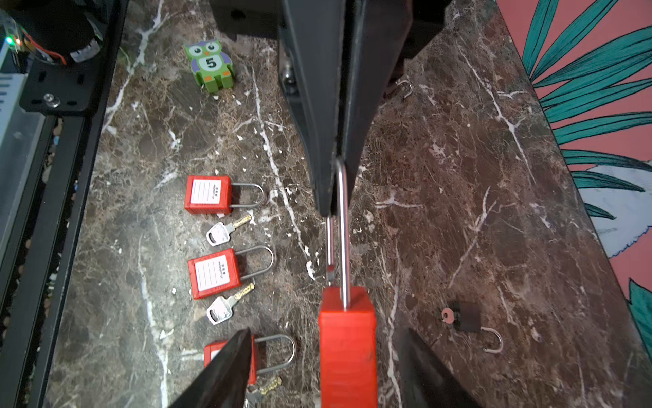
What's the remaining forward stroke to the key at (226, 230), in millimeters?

roughly 173 mm

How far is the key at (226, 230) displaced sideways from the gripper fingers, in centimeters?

11 cm to the left

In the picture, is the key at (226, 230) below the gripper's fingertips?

no

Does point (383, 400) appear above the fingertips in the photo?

no

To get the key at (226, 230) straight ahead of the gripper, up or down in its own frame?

down

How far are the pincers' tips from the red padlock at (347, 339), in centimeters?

roughly 2 cm

